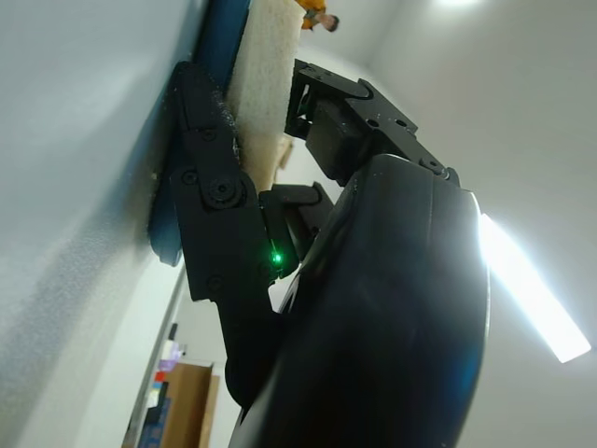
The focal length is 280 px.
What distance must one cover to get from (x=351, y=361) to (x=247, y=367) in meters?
0.029

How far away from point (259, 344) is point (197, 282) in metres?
0.022

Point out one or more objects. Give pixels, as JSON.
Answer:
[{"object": "bread", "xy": [261, 78]}]

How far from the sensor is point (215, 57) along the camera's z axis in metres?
0.100

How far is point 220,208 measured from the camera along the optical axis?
7.6 cm

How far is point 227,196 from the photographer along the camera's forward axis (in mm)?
77

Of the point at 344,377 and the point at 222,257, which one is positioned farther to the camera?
the point at 222,257

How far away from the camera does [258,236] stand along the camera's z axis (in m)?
0.076

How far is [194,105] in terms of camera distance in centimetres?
8.3

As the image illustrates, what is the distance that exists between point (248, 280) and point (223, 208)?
21mm

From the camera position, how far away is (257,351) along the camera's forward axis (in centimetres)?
7.0

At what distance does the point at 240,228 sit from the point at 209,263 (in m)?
0.012

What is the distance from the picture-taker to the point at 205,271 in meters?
0.073

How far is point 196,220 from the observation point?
0.075 m

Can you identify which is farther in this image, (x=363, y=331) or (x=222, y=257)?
(x=222, y=257)

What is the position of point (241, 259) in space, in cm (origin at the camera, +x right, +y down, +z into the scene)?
(-1.2, 1.1, 7.4)

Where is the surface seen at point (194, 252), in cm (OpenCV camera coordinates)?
(-2.5, 0.9, 7.4)
